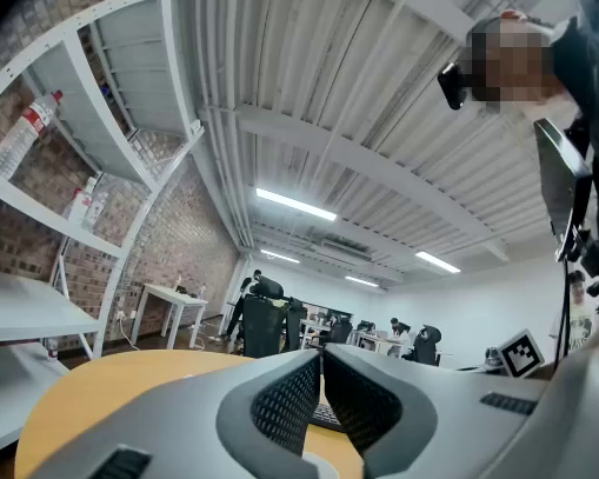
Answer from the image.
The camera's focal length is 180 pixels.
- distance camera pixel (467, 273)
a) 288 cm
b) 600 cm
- a)
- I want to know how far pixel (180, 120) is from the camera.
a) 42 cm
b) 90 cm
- b)
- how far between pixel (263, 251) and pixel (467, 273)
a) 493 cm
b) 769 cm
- a)
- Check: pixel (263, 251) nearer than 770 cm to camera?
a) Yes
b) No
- a)
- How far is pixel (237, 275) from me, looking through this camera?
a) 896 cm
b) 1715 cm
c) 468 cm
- c)
